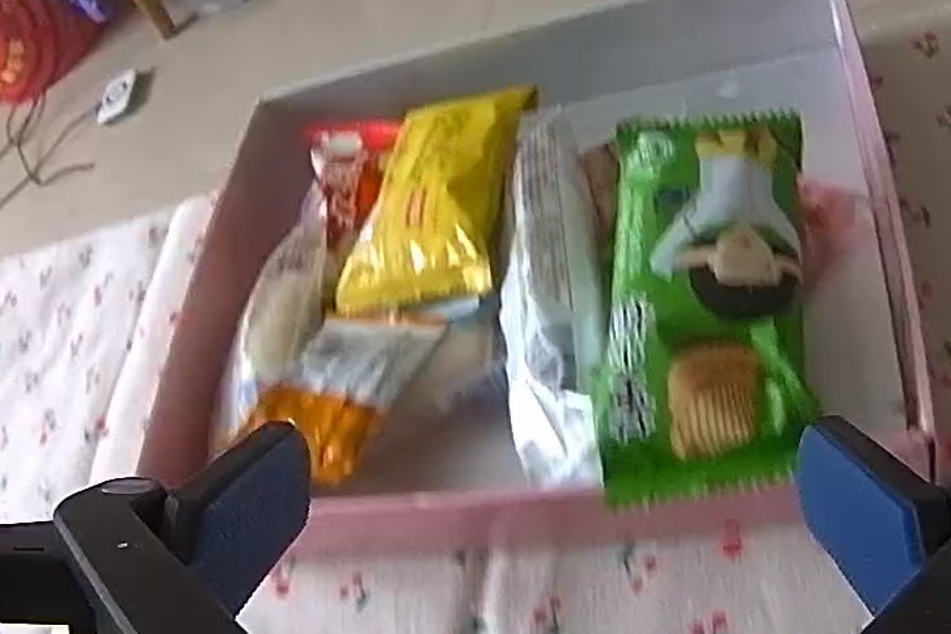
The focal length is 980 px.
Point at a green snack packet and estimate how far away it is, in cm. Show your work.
Pixel: (701, 393)
Edges: (609, 313), (801, 301)
Apparent size = sqrt((801 - 609)^2 + (313 - 301)^2) = 192 px
Actual size: about 4.9 cm
Distance from the camera = focal length * actual size / apparent size = 980 * 4.9 / 192 = 25.0 cm
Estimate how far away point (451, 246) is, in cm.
32.1
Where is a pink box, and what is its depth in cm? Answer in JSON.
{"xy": [766, 38], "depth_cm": 37.4}
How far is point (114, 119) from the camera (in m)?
1.27
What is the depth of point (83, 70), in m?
1.43
